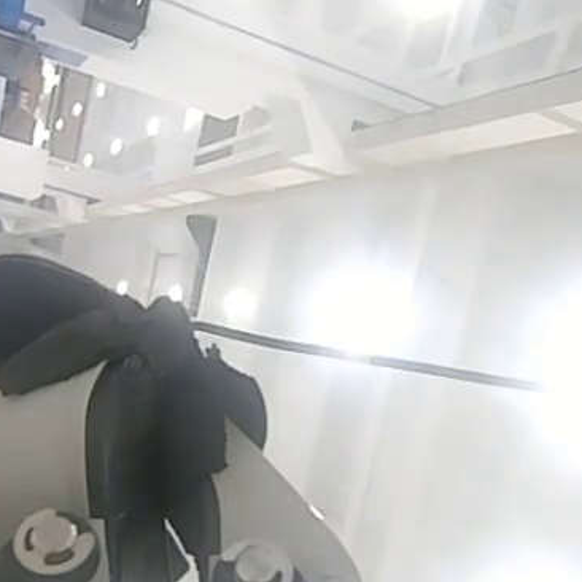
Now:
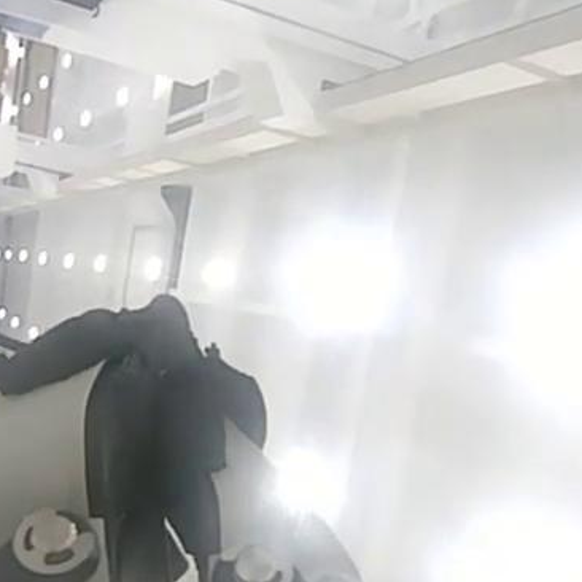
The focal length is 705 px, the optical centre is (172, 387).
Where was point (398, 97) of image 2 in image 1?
[427, 140]
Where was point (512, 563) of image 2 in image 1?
out of view
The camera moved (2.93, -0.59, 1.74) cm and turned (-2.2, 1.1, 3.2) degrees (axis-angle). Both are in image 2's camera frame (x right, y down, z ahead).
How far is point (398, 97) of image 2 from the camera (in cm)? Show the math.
Same point in image 1: (427, 140)
Lens distortion: small
With the camera's turn undone = (427, 140) rotated by (2.2, -1.1, -3.2) degrees = (400, 97)
Shift in x = 400 - 398 = 2 px, too small to triangulate
Estimated depth ≈ 537.2 cm
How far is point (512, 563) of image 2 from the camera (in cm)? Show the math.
Same point in image 1: out of view, so can't triangulate
Estimated depth ≈ 470.8 cm
